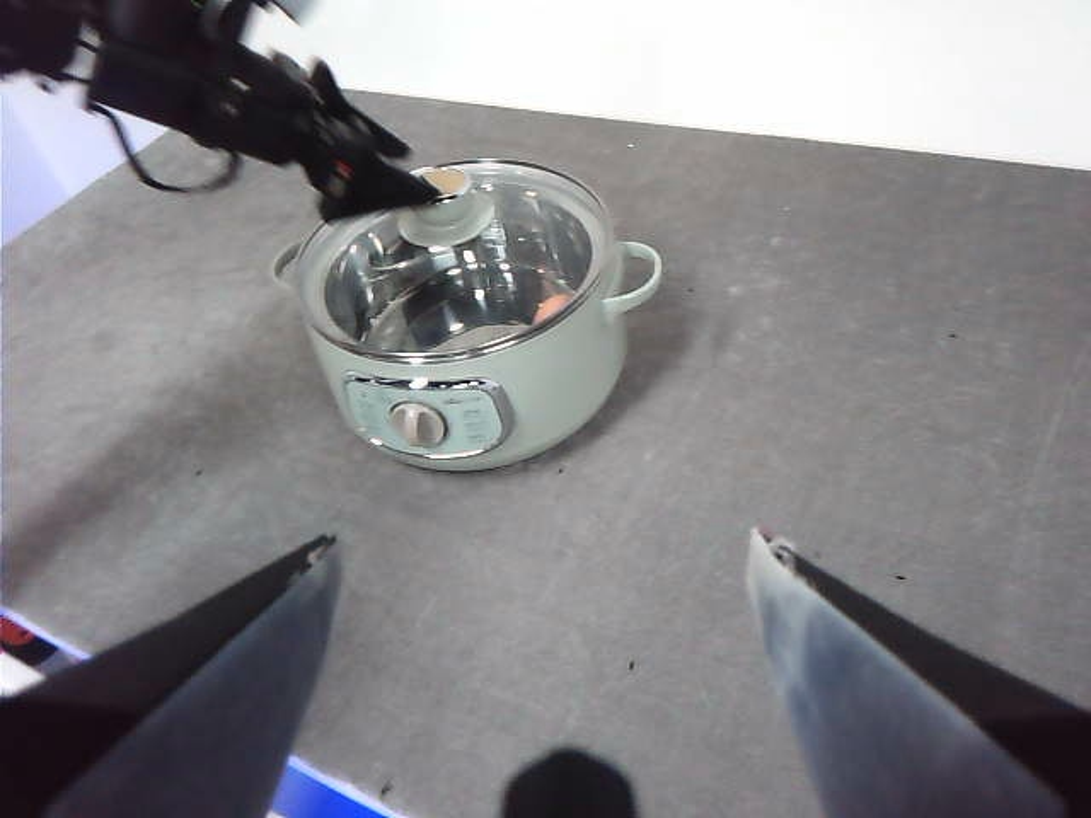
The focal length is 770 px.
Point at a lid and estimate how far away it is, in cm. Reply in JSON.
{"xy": [464, 273], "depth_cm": 66.9}
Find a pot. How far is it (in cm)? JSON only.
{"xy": [464, 314], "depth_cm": 68.7}
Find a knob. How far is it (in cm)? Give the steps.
Pixel: (421, 426)
Edges: (399, 404), (437, 442)
Span in the image = √((437 - 399)² + (442 - 404)²) = 54 px
True span ≈ 3.8 cm
Distance from the camera = focal length · true span / span in the image = 770 · 3.8 / 54 = 54.2 cm
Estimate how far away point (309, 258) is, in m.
0.59
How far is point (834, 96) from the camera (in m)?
0.84
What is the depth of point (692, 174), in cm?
85.4
